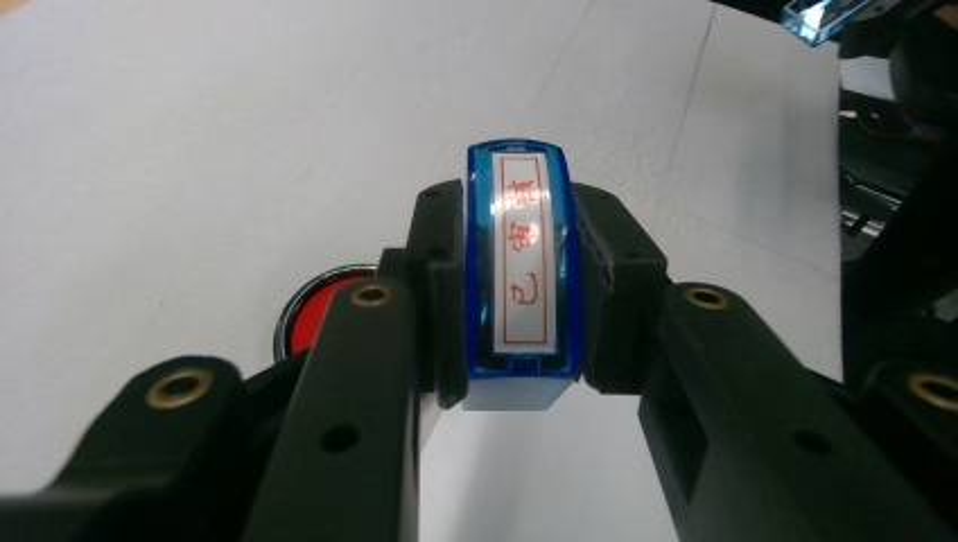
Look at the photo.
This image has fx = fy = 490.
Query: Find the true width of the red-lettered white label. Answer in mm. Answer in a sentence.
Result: The breadth of the red-lettered white label is about 11 mm.
